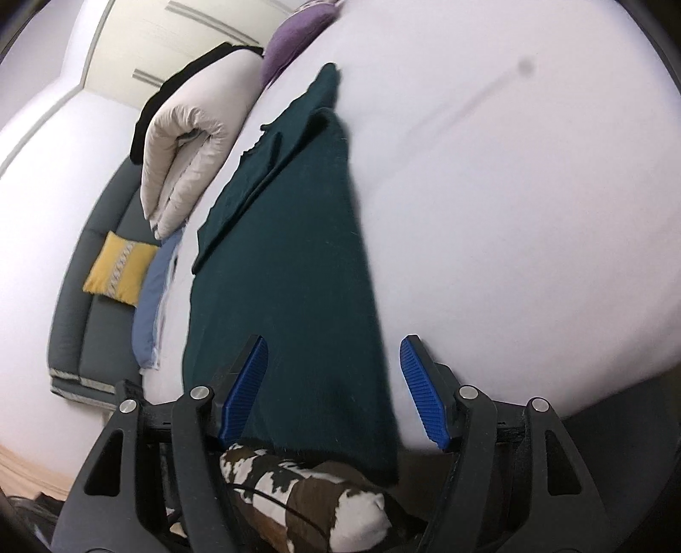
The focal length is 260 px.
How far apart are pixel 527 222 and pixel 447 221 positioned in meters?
0.04

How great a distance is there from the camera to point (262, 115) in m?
0.61

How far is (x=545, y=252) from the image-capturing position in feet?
0.28

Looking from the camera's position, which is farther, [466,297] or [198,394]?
[466,297]

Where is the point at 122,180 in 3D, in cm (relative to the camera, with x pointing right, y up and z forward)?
(-165.7, 73.6, 146.5)

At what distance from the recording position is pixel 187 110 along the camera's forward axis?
688 mm

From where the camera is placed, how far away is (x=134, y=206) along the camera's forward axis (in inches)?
57.73

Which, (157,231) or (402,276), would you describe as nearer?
(402,276)

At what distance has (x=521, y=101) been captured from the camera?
0.10 m

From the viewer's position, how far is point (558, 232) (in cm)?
8.1

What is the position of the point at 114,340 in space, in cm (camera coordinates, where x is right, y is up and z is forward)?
(-132.9, -39.5, 114.6)

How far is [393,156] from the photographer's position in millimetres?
174

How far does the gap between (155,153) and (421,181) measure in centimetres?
117.2

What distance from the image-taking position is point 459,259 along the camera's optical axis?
0.387 ft

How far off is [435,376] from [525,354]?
0.130 feet

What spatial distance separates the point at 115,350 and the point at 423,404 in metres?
1.76

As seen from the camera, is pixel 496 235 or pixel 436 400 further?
pixel 496 235

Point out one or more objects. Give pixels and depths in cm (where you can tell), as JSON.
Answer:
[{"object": "blue cloth", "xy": [153, 297], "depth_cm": 103.5}, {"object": "yellow cushion", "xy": [119, 269], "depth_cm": 117.8}, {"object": "rolled cream duvet", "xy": [187, 148], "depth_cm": 90.9}, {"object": "purple cushion", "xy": [294, 34]}, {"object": "brown-and-white patterned cloth", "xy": [306, 498]}]
